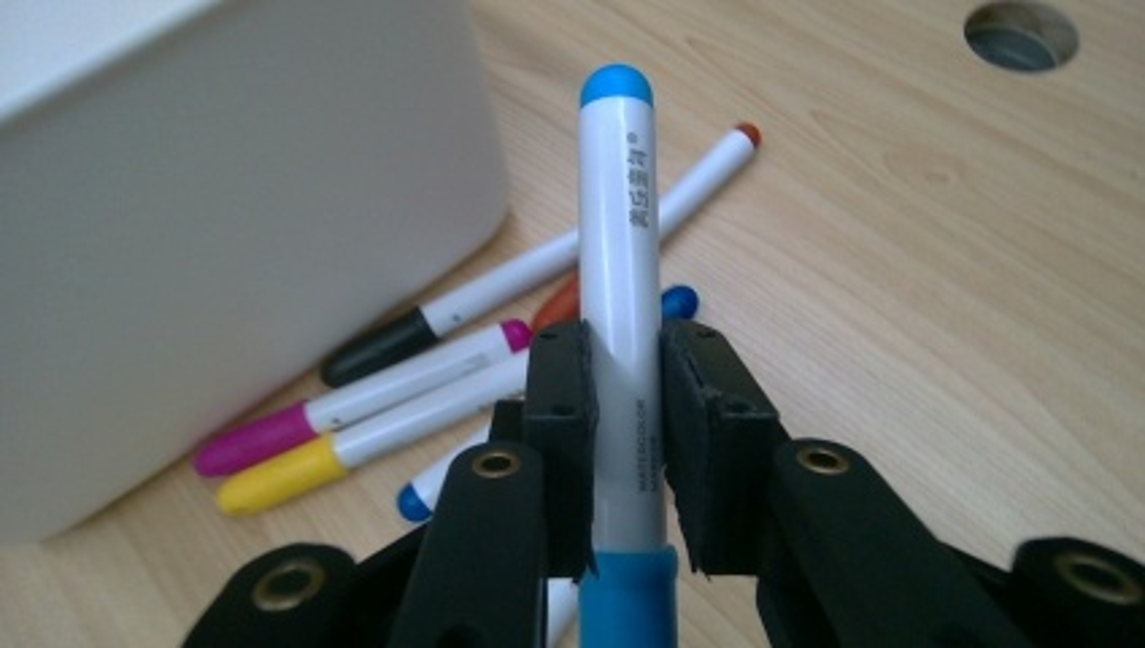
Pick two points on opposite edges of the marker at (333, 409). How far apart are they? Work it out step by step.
True size: about 13.1 cm
Edges: (195, 467), (526, 329)
Size in the image = sqrt((526 - 195)^2 + (467 - 329)^2) = 359 px
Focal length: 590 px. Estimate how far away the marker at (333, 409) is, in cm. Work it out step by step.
Depth = focal length * true size / size in the image = 590 * 13.1 / 359 = 21.5 cm
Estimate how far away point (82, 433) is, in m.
0.175
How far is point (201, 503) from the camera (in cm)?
22.4
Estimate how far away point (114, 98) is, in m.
0.112
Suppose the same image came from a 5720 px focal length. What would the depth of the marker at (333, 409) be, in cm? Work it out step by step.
Depth = focal length * true size / size in the image = 5720 * 13.1 / 359 = 208.7 cm
